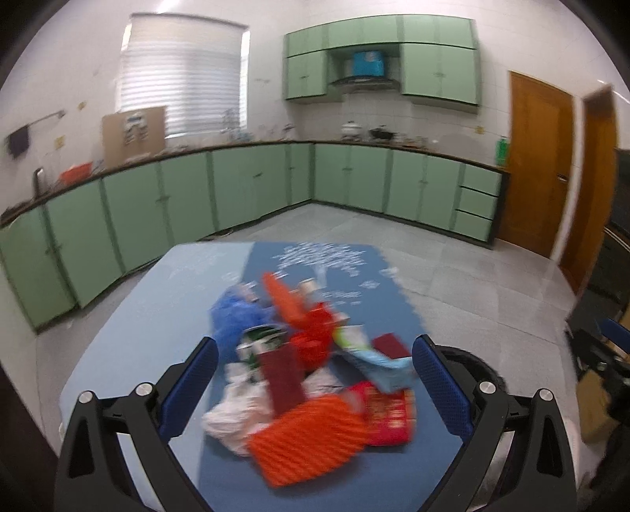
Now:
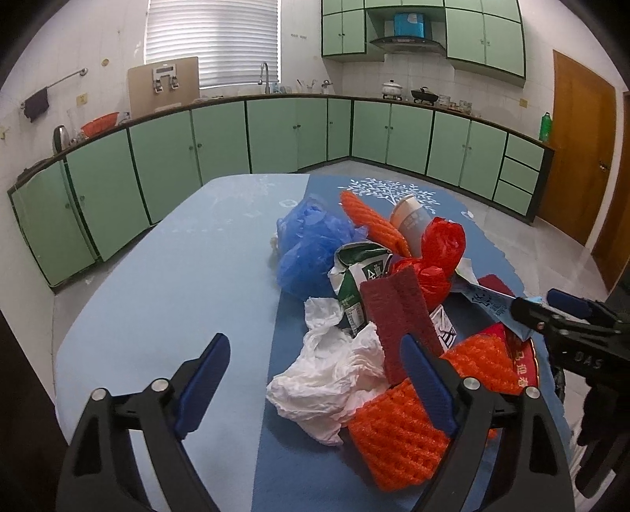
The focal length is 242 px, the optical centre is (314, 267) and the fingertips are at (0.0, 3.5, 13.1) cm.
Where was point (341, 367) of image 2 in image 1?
[239, 408]
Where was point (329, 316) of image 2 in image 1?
[240, 375]
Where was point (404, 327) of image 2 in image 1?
[283, 384]
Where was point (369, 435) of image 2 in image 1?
[258, 450]
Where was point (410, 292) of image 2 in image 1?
[291, 361]
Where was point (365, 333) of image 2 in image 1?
[257, 388]
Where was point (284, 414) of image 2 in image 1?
[208, 433]
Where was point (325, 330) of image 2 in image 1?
[237, 384]
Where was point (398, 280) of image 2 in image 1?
[284, 352]
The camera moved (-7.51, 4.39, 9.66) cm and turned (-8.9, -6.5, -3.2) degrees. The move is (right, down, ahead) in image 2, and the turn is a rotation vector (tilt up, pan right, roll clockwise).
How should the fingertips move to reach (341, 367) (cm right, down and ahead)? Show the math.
In image 1: (239, 408)
Lens distortion: too large to triangulate
Depth ≈ 14.4 cm
Right of the camera ≈ 1.7 cm
Down from the camera ≈ 6.3 cm
Offset = (right, down, depth) - fingertips = (1.7, 6.3, 14.4) - (0.0, 3.5, 13.1) = (1.7, 2.8, 1.3) cm
Is that point where the fingertips would close? no
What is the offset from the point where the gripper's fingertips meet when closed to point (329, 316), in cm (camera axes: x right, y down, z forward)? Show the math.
In image 1: (240, 375)
Lens distortion: too large to triangulate
Depth ≈ 19.3 cm
Right of the camera = (x - centre x) × depth / focal length = (329 - 314) × 19.3 / 242 = 1.2 cm
Down from the camera = (y - centre y) × depth / focal length = (316 - 267) × 19.3 / 242 = 3.9 cm
Offset = (right, down, depth) - fingertips = (1.2, 3.9, 19.3) - (0.0, 3.5, 13.1) = (1.2, 0.4, 6.2) cm
Is that point where the fingertips would close? no
